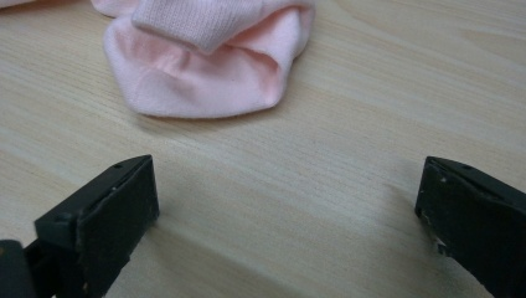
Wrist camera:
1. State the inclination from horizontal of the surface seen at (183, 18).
about 37 degrees
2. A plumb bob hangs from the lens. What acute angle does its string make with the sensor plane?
about 63 degrees
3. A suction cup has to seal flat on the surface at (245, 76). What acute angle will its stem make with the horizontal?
about 74 degrees
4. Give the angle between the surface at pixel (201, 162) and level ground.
about 0 degrees
